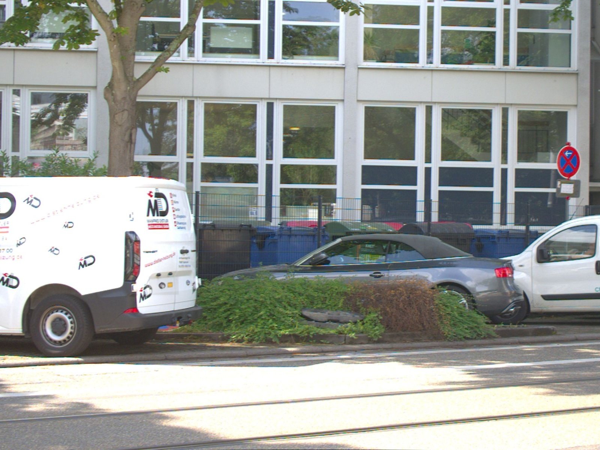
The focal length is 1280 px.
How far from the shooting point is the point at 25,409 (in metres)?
9.25

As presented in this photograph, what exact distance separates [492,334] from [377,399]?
662 cm

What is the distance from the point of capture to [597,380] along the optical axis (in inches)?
449

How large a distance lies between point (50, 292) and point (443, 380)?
4700 millimetres

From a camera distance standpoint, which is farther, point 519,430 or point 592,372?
point 592,372

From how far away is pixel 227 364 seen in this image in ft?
41.6

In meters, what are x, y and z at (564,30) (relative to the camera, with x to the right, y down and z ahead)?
(6.17, -4.51, 29.93)

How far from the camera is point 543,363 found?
42.6 ft

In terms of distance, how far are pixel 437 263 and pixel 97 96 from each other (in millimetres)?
14995

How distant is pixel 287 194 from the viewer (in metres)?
29.4

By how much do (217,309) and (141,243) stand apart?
2926 mm

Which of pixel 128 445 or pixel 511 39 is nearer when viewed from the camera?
pixel 128 445

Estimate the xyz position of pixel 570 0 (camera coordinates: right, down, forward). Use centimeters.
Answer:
(630, -519, 2989)

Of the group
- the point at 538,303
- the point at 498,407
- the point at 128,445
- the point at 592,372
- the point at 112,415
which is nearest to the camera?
the point at 128,445

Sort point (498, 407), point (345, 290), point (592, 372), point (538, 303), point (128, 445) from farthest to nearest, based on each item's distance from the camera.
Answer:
point (538, 303)
point (345, 290)
point (592, 372)
point (498, 407)
point (128, 445)

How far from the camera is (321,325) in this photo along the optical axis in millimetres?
15540

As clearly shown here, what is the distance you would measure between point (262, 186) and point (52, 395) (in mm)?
19521

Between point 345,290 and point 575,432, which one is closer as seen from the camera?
point 575,432

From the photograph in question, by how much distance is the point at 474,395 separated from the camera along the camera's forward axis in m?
10.2

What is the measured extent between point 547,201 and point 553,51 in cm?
373

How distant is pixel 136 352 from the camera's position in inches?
539

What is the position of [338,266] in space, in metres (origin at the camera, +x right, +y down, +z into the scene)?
(0.53, 0.57, 17.92)

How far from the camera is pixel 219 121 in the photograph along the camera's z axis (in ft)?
112
